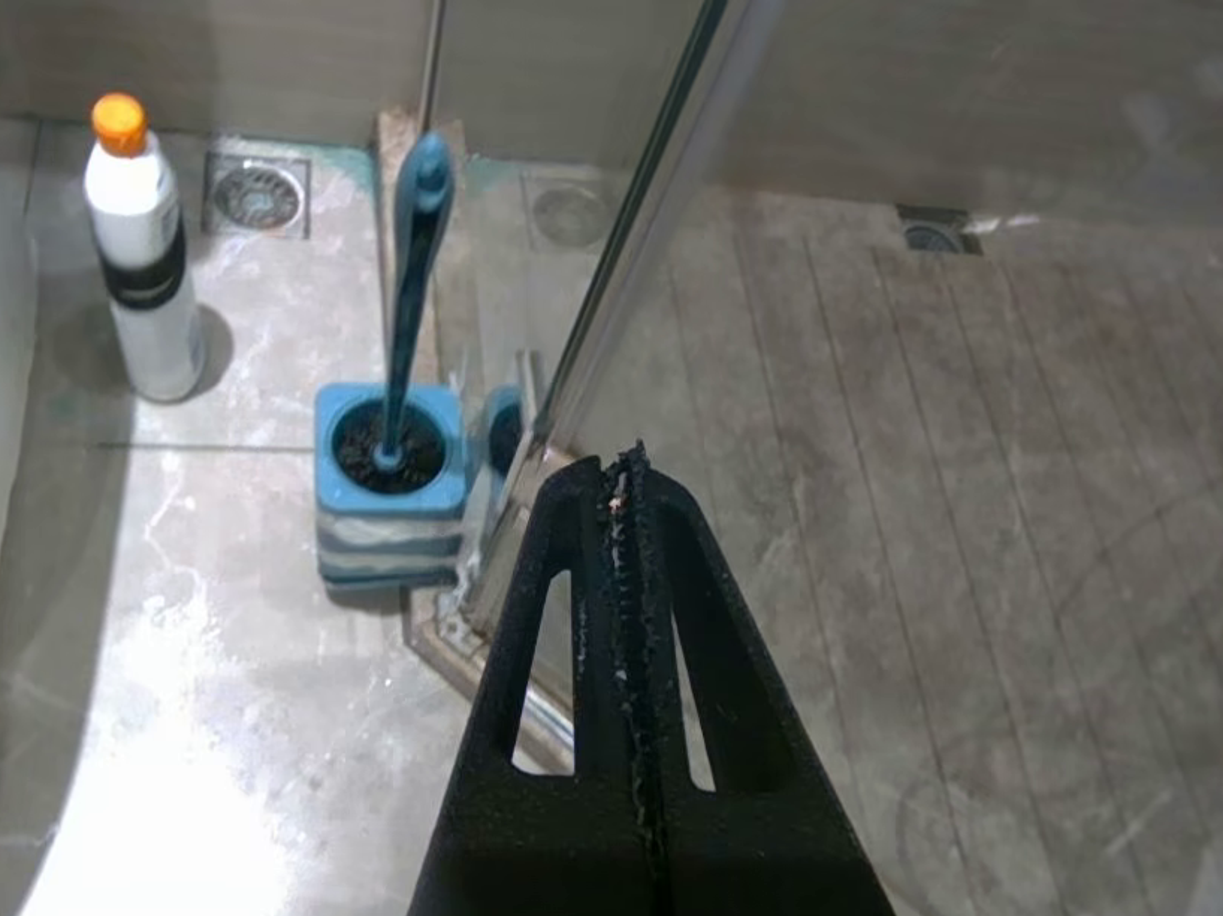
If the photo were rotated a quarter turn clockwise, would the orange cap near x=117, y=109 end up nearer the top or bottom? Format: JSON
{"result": "top"}
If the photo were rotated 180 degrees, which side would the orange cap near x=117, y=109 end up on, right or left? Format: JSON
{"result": "right"}
